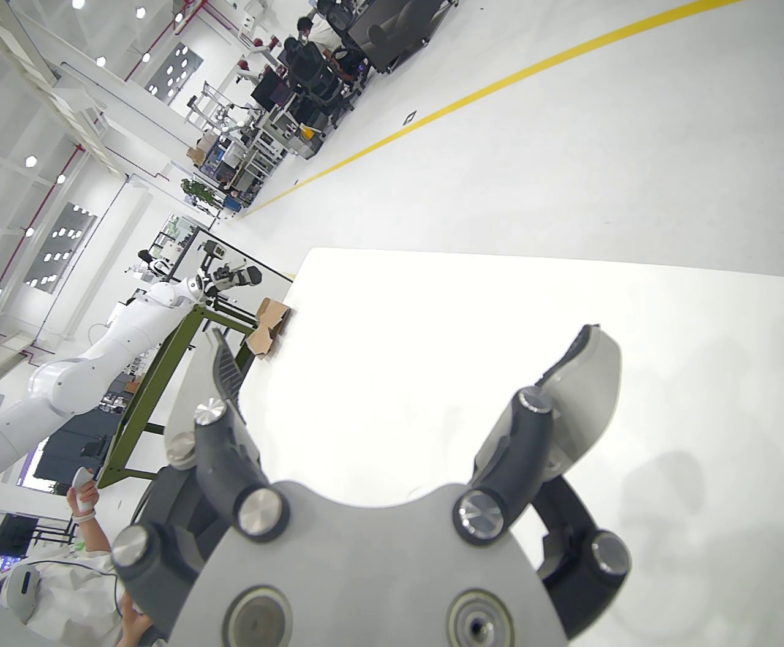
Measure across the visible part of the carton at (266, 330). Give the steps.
Actual size ≈ 15.6 cm
Edges: (255, 356), (279, 302)
Size in the image = √((279 - 255)² + (356 - 302)²) = 59 px
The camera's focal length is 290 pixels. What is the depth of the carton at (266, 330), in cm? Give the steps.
Distance = focal length · actual size / size in the image = 290 · 15.6 / 59 = 76.7 cm
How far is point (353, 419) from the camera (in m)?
0.44
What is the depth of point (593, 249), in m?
0.92
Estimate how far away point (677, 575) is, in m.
0.16
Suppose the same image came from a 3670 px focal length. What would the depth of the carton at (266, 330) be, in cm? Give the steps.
Distance = focal length · actual size / size in the image = 3670 · 15.6 / 59 = 970.4 cm
